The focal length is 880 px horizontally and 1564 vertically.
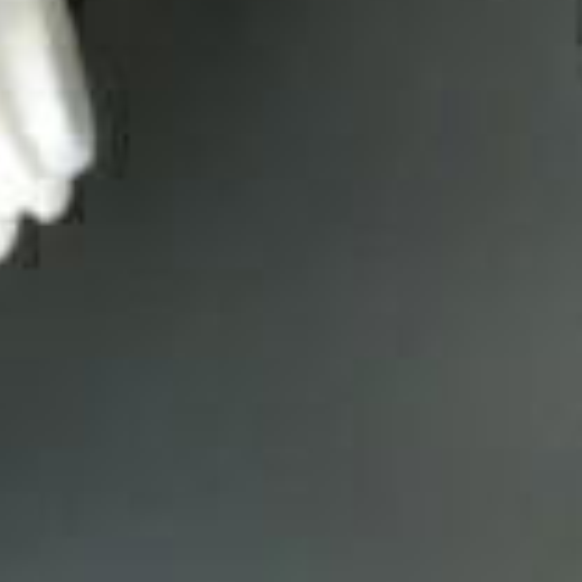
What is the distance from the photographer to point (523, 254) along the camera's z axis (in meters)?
0.155

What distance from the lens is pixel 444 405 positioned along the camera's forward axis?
0.523 ft

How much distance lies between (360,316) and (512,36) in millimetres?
35

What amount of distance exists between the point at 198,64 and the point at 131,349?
0.101 ft

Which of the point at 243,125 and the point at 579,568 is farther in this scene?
the point at 579,568

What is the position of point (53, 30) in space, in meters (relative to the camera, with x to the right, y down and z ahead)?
(-0.033, -0.020, 0.119)

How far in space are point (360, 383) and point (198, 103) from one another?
4.0 centimetres

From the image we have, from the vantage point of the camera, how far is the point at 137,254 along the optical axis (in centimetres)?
14.9

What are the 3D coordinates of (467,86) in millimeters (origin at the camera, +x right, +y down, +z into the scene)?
(29, -19, 149)

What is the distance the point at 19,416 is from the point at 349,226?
0.061m

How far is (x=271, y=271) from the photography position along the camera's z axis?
0.152 meters

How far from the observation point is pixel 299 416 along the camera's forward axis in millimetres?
157

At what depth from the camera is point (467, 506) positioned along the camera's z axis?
16.4cm

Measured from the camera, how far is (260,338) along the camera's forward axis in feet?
0.504

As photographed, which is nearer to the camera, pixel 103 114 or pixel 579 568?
pixel 103 114

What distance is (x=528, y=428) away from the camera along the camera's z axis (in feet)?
0.531

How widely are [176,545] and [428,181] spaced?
57 mm

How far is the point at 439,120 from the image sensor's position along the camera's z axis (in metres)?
0.150

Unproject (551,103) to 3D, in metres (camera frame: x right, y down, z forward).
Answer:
(0.042, -0.017, 0.151)
